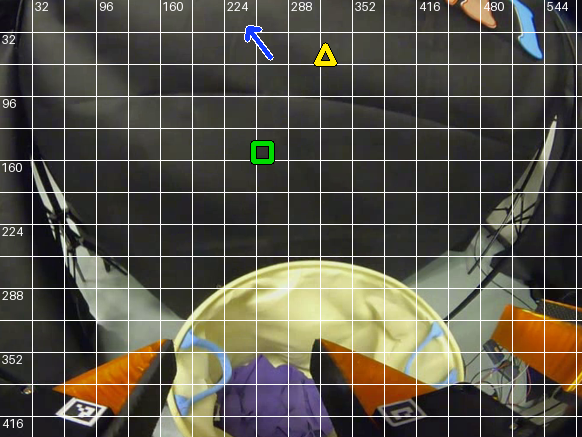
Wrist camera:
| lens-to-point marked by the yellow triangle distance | 39 cm |
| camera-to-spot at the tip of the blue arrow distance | 34 cm |
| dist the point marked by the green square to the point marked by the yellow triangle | 24 cm |
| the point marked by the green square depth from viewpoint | 49 cm |
